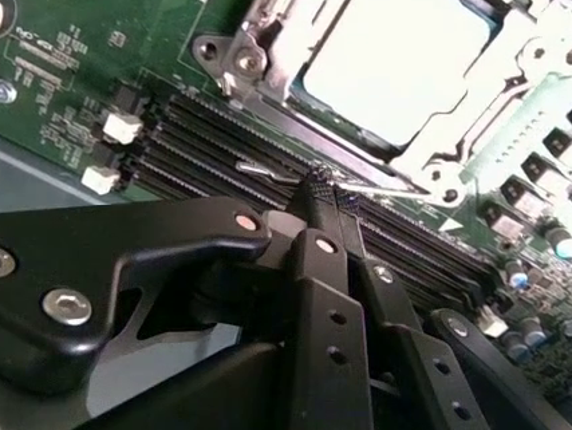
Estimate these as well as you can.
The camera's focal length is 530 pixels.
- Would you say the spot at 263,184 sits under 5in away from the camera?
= No
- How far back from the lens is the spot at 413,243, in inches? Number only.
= 7.7
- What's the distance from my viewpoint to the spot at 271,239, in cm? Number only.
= 12.0
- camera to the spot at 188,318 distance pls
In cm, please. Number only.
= 10.6
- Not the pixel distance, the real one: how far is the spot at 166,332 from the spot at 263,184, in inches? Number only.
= 3.5
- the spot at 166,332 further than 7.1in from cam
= No
